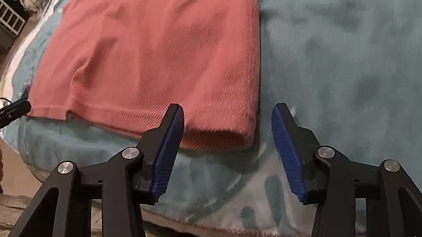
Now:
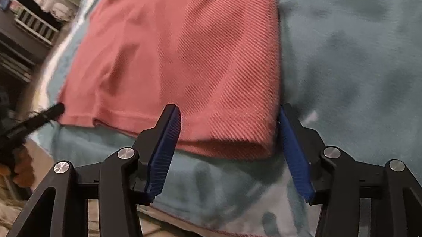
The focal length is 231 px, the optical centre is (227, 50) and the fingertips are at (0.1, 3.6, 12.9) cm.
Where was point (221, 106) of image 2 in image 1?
[202, 100]
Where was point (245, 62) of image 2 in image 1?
[227, 60]
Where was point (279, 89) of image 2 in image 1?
[258, 86]
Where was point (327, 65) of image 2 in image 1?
[304, 66]
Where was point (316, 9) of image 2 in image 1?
[295, 17]
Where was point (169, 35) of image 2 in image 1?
[150, 32]
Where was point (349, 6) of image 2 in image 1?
[326, 17]
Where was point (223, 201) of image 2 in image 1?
[201, 194]
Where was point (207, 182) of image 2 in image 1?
[185, 174]
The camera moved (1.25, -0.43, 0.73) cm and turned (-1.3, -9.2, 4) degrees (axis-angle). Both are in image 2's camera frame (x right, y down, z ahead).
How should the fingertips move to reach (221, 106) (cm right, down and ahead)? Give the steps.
In image 1: (202, 100)
Lens distortion: small
With the camera's turn undone = (202, 100) rotated by (1.3, 9.2, -4) degrees = (243, 95)
Shift in x = 243 - 221 = 22 px
Pixels from centre = 243 - 227 = 16 px
Depth = (focal length × move right - pixels from centre × move ahead) / shift = (231 × 1.25 - 16 × 0.73) / 22 = (288.75 - 11.68) / 22 = 277.07 / 22 = 12.6 cm
Right of the camera = (x - centre x) × depth / focal length = (221 - 227) × 12.6 / 231 = -0.3 cm
Down from the camera = (y - centre y) × depth / focal length = (106 - 50) × 12.6 / 231 = 3.1 cm
Offset = (right, down, depth) - fingertips = (-0.3, 3.1, 12.6) - (0.1, 3.6, 12.9) = (-0.4, -0.5, -0.3) cm
Would closing now pinch that exact spot? yes
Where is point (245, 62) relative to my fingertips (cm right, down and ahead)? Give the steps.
In image 1: (227, 60)
Lens distortion: small
With the camera's turn undone = (227, 60) rotated by (1.3, 9.2, -4) degrees = (265, 54)
Shift in x = 265 - 245 = 20 px
Pixels from centre = 265 - 227 = 38 px
Depth = (focal length × move right - pixels from centre × move ahead) / shift = (231 × 1.25 - 38 × 0.73) / 20 = (288.75 - 27.74) / 20 = 261.01 / 20 = 13.1 cm
Right of the camera = (x - centre x) × depth / focal length = (245 - 227) × 13.1 / 231 = 1.0 cm
Down from the camera = (y - centre y) × depth / focal length = (62 - 50) × 13.1 / 231 = 0.7 cm
Offset = (right, down, depth) - fingertips = (1.0, 0.7, 13.1) - (0.1, 3.6, 12.9) = (0.9, -2.9, 0.2) cm
Would closing now pinch that exact spot? no
